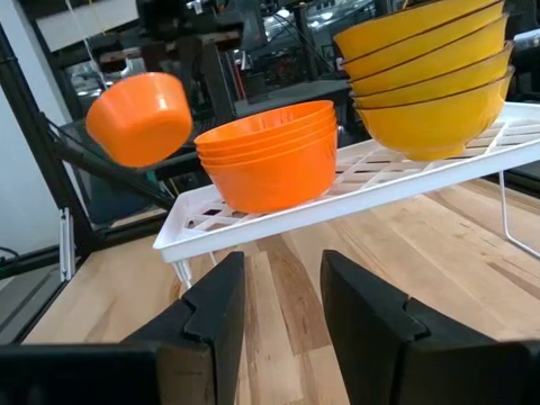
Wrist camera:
fingertips to the white rack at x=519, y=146 along approach axis	16.0 cm.
sideways offset of the white rack from fingertips	Right 18.3 cm.
jaw tips to the plain bright orange round bowl at x=281, y=138 forward along the gripper's pointing direction	16.4 cm.
the white rack up/down offset (gripper frame)	Up 0.3 cm.
